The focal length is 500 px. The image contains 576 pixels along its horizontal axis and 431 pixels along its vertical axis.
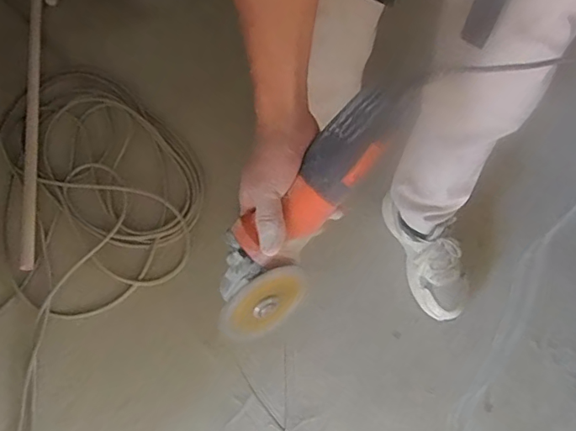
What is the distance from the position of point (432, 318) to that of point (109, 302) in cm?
65.8

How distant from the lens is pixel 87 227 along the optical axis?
3.447ft

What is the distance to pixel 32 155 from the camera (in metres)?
1.107

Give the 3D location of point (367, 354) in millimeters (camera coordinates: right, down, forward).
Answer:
(158, 278, 1002)

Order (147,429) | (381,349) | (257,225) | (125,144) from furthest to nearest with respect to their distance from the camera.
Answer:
1. (125,144)
2. (381,349)
3. (147,429)
4. (257,225)

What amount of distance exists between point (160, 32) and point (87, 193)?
1.541 ft

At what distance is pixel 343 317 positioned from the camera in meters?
1.025

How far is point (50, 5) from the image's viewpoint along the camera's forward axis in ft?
4.407

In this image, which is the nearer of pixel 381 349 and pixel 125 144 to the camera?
pixel 381 349

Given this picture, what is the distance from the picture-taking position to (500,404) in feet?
3.157

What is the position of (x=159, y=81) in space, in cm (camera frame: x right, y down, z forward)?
(-32.2, -33.4, 124.3)

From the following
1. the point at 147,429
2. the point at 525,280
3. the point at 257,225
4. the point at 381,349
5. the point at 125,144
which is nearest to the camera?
the point at 257,225

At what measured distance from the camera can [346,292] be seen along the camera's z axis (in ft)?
3.426

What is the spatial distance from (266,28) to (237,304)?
0.253 metres

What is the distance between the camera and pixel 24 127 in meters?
1.147

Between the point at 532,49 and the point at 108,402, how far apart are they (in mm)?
895

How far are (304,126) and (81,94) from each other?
906 millimetres

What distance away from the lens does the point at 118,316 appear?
0.995 meters

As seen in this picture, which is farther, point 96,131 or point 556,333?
point 96,131

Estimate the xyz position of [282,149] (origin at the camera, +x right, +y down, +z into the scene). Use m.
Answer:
(-0.005, -0.061, 0.471)

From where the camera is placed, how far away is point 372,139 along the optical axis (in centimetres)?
48.0

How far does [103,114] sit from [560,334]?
111.8 cm

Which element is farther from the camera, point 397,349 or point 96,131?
point 96,131
